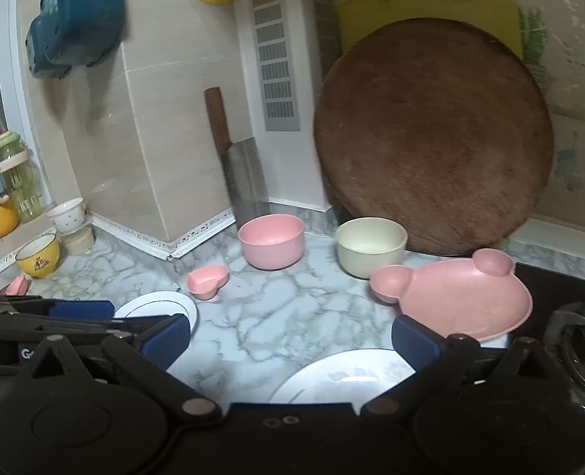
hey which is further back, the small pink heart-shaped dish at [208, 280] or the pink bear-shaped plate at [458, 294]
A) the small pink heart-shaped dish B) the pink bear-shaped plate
A)
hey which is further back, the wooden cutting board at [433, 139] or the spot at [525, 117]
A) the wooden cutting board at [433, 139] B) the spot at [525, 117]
A)
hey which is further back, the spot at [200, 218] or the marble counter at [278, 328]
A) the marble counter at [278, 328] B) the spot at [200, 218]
B)
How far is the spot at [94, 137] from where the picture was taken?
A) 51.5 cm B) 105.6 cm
A)
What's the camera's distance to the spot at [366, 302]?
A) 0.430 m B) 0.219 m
A)
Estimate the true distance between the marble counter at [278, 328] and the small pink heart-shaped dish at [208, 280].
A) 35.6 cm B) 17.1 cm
B)
